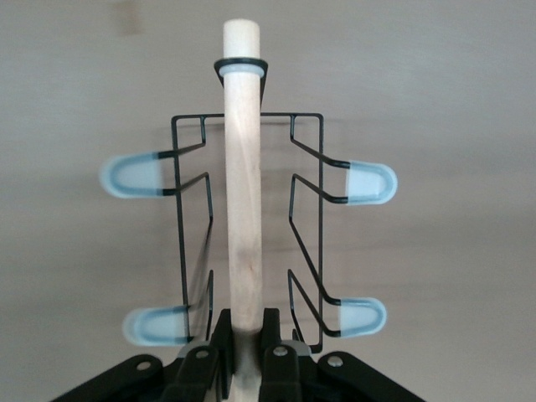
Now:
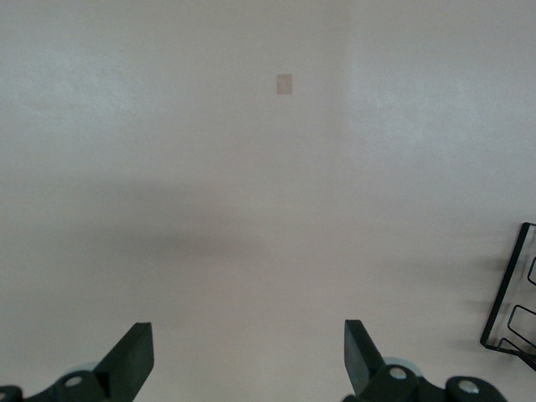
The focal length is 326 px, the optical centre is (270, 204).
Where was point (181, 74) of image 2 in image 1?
out of view
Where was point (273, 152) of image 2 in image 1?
[135, 129]
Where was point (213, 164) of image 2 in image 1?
[52, 163]
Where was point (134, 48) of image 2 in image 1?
out of view
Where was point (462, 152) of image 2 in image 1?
[423, 84]
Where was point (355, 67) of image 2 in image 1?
out of view
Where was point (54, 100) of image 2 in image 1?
out of view
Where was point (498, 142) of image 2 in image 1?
[476, 59]
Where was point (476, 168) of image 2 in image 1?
[446, 105]
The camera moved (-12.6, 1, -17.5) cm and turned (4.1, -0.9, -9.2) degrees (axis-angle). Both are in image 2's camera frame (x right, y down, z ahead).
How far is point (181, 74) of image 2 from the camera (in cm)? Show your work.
Match in image 1: out of view, so can't triangulate
Depth by eye ~ 49.8 cm
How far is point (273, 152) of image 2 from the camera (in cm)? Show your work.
Match in image 1: (135, 129)
Lens distortion: small
Corrected for the turn = (135, 129) rotated by (-4.1, 0.9, 9.2) degrees = (155, 134)
Shift in x = 155 - 273 = -118 px
Pixels from centre = 155 - 270 = -115 px
Depth = (focal length * move right - pixels from centre * move ahead) / shift = (326 * (-12.6) - (-115) * (-17.5)) / (-118) = (-4107.6 - 2012.5) / (-118) = -6120.1 / (-118) = 51.9 cm
